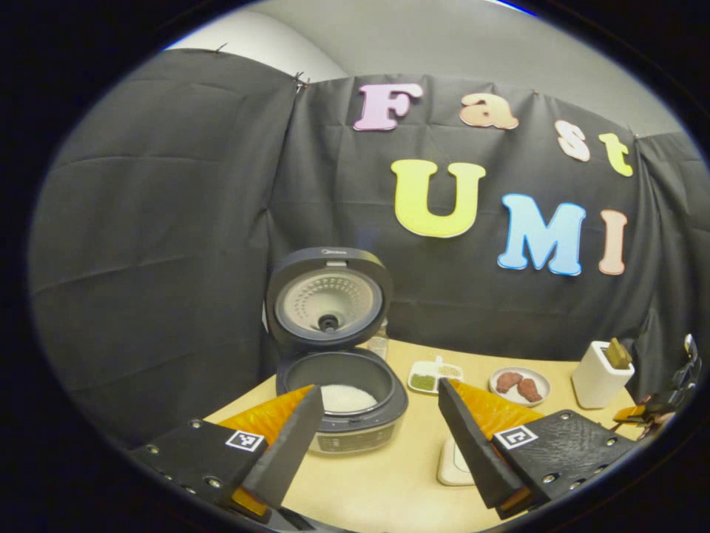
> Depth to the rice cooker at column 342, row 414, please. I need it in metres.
0.314
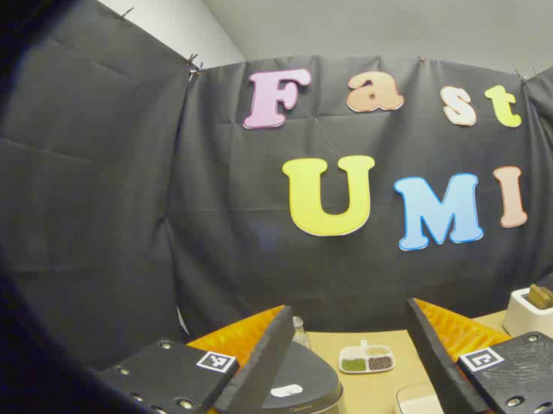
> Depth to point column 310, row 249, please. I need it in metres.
0.887
